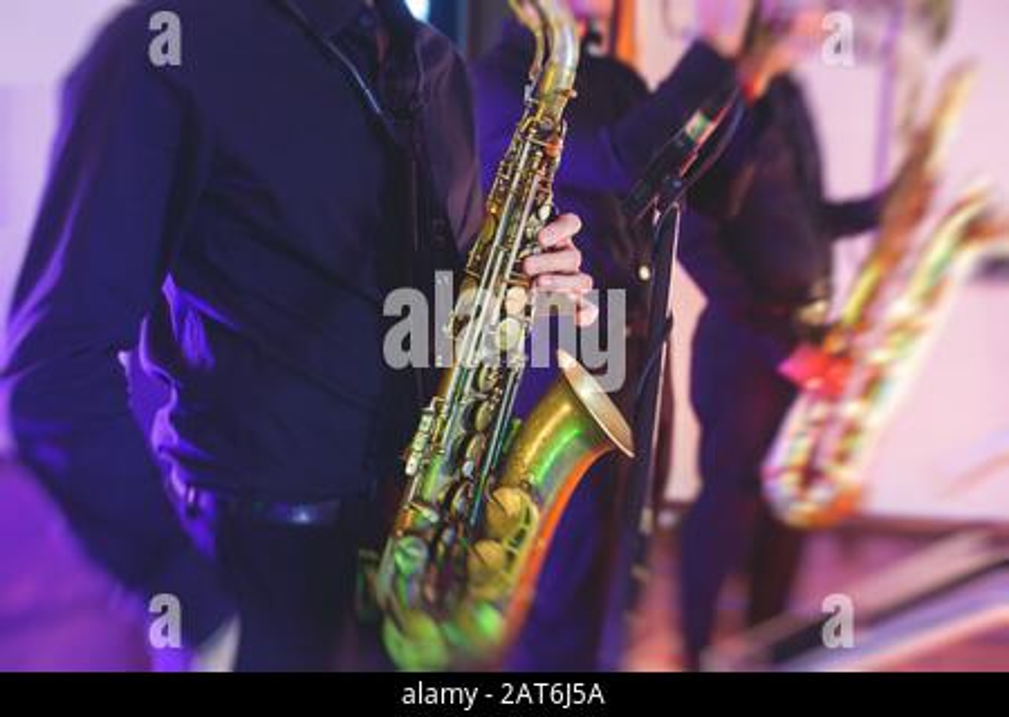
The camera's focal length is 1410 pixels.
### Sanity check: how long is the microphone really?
~0.24m

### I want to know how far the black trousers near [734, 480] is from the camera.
~2.42m

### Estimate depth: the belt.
~1.78m

